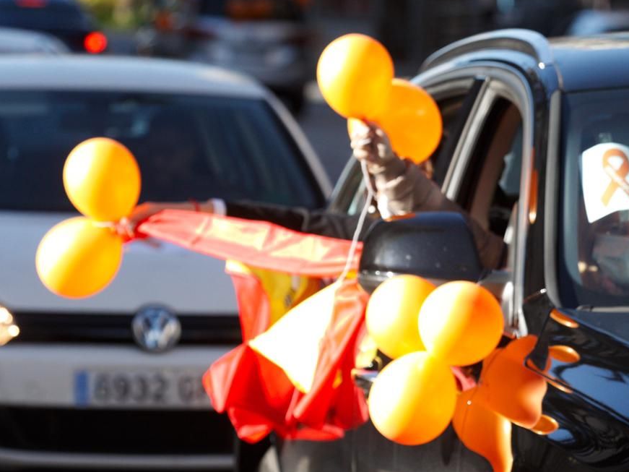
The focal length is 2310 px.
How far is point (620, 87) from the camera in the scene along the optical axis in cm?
484

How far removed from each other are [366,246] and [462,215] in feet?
0.66

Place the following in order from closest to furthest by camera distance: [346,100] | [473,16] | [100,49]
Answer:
[346,100] → [100,49] → [473,16]

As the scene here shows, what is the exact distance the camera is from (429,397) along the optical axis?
3927 mm

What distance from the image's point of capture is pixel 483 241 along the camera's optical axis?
16.5 feet

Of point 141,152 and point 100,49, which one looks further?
point 100,49

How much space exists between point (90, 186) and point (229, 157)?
392 centimetres

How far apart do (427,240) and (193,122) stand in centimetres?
485

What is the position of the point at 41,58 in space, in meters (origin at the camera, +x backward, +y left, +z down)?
(-9.76, 1.15, -0.75)

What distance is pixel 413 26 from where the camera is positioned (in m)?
52.5

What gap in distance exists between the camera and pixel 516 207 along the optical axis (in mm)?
4856

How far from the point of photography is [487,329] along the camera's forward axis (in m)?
3.89

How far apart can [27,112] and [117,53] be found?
135 feet

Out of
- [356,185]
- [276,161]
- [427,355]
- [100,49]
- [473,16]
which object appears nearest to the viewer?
[427,355]

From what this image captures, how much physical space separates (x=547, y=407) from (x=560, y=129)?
1.00 meters

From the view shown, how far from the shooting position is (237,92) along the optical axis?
9.35 m

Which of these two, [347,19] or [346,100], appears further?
[347,19]

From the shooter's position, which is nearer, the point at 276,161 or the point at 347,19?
the point at 276,161

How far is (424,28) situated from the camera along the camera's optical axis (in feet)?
170

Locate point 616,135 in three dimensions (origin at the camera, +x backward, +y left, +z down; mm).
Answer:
(-4724, -618, -205)

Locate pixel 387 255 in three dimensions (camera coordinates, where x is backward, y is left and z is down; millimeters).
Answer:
(-4369, -138, 37)

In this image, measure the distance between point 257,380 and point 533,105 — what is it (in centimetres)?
92

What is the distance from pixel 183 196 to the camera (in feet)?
28.9
